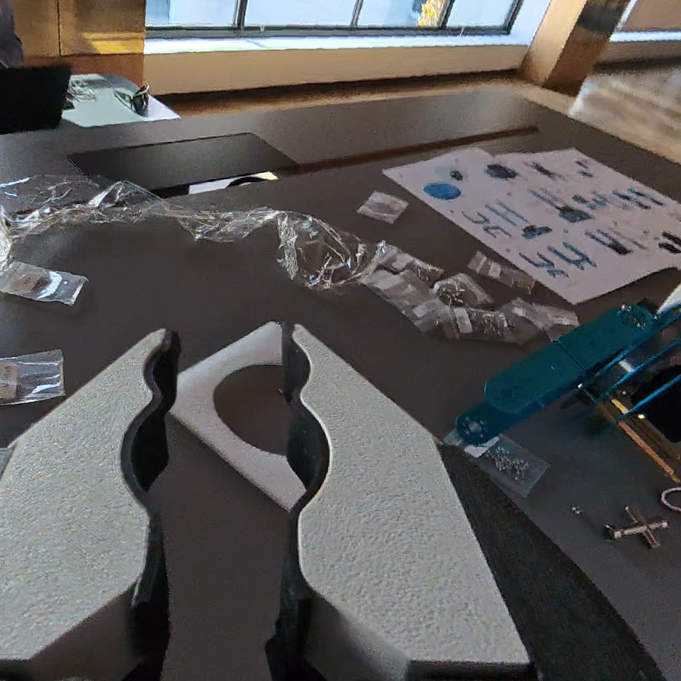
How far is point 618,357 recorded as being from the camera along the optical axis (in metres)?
0.379

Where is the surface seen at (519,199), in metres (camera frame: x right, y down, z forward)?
(0.205, -0.166, 0.763)

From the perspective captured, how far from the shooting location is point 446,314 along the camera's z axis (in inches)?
20.31

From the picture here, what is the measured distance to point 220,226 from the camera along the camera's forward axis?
20.29 inches

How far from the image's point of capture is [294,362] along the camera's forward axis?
12.6 cm

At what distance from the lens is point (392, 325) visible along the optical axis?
0.492m

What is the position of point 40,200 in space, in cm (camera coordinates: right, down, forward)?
(-26.8, -12.4, 47.6)

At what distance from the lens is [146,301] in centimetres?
42.3

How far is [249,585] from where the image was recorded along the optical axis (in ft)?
0.902

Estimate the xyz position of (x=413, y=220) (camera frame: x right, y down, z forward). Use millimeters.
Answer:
(71, -127, 663)

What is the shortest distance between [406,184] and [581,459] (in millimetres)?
417

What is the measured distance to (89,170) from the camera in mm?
559

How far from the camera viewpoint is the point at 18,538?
0.069m
